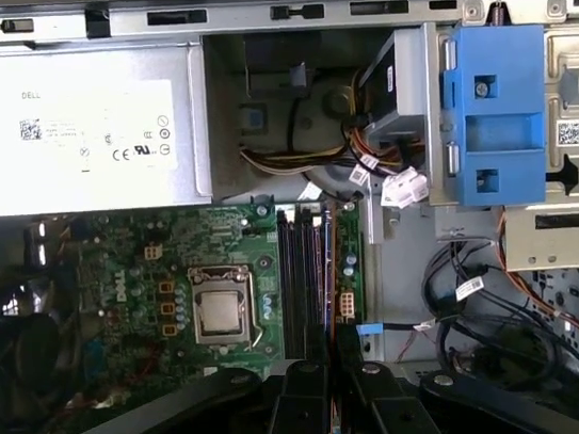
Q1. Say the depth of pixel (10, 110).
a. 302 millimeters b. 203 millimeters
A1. b

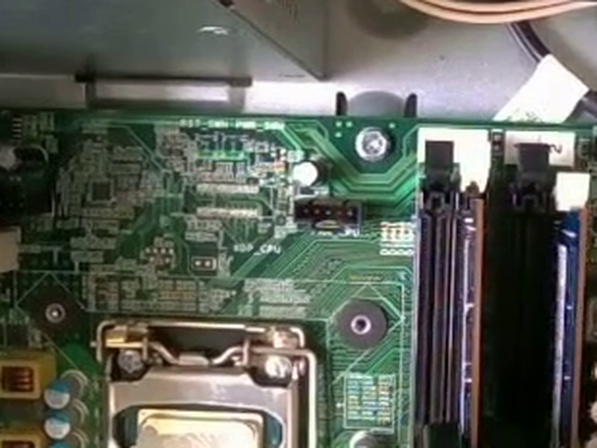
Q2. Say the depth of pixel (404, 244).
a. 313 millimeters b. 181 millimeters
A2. b

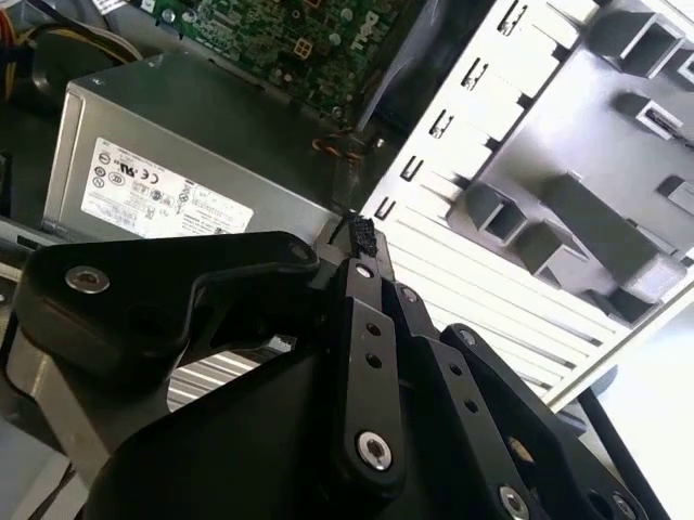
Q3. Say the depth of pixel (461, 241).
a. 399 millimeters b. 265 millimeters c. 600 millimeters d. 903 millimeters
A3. a

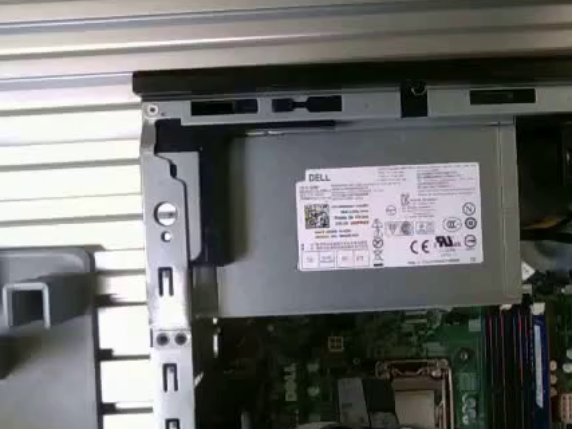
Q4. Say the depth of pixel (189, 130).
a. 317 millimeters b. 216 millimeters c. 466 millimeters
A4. b

